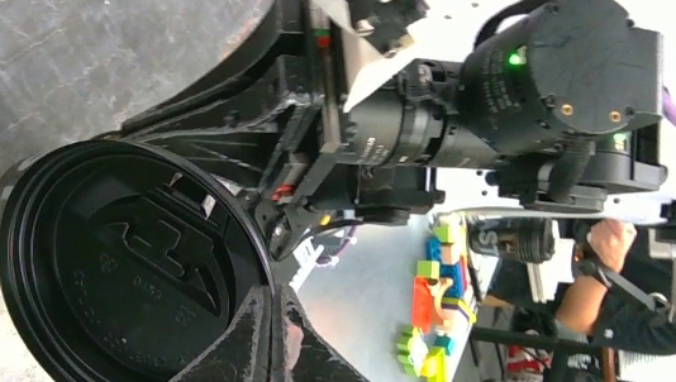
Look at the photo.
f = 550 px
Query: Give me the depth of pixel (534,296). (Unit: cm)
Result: 150.4 centimeters
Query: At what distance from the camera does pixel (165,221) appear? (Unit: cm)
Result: 15.2 centimeters
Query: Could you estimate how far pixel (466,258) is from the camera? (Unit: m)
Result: 0.970 meters
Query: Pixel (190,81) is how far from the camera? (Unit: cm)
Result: 45.6 centimeters
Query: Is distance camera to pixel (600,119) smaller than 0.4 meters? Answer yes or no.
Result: yes
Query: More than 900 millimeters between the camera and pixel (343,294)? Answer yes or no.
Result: no
